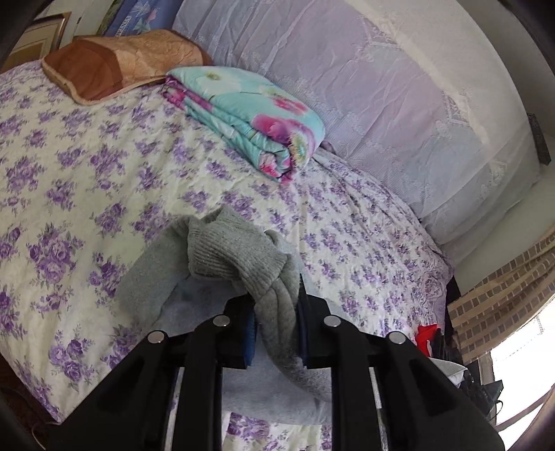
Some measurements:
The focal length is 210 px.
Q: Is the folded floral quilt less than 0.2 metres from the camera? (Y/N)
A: N
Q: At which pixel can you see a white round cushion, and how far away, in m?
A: not visible
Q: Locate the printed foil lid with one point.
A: not in the image
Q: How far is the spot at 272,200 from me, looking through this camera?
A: 0.445 metres
